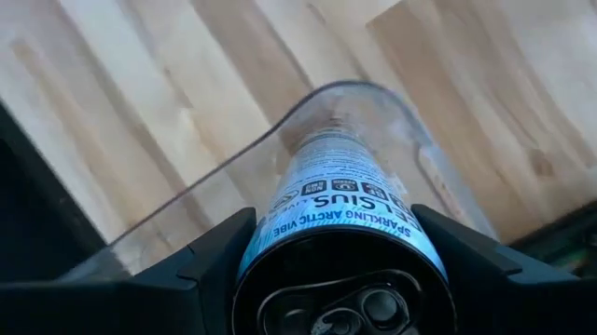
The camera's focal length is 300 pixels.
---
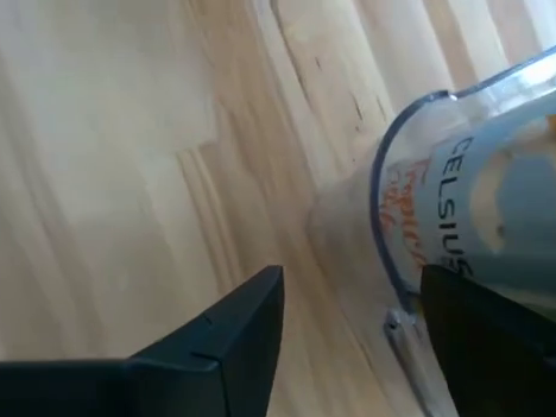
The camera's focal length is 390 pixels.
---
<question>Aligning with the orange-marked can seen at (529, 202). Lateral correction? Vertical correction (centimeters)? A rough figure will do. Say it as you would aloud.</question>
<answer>Three centimetres to the right / three centimetres up</answer>
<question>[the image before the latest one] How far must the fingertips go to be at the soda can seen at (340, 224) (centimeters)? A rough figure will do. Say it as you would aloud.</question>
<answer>Four centimetres</answer>
